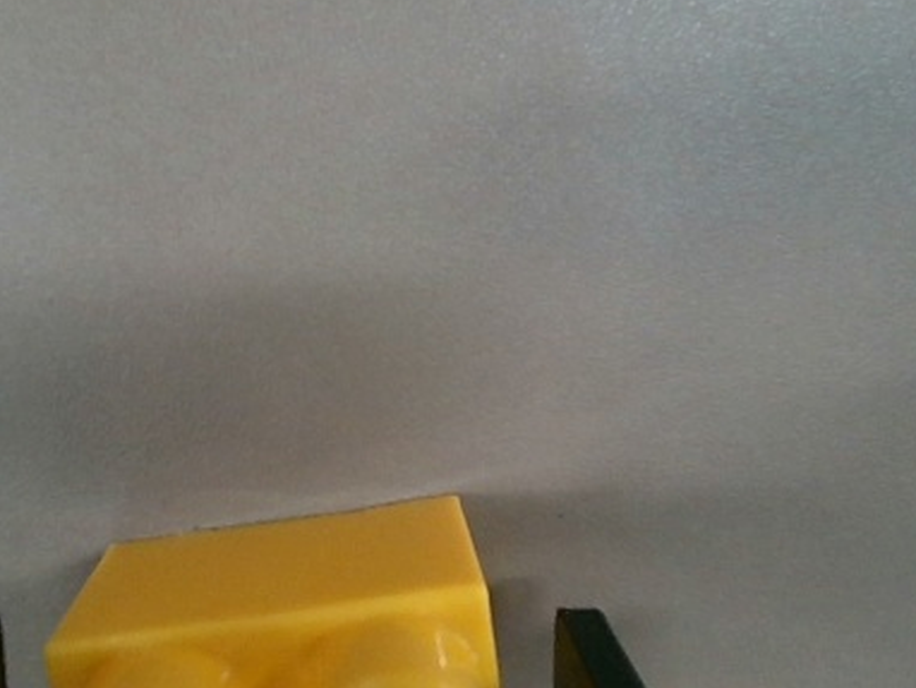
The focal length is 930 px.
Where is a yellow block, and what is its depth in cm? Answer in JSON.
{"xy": [264, 674], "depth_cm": 12.9}
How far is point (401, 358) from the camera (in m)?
0.160
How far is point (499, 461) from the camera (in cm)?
16.2
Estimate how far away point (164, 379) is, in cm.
16.0
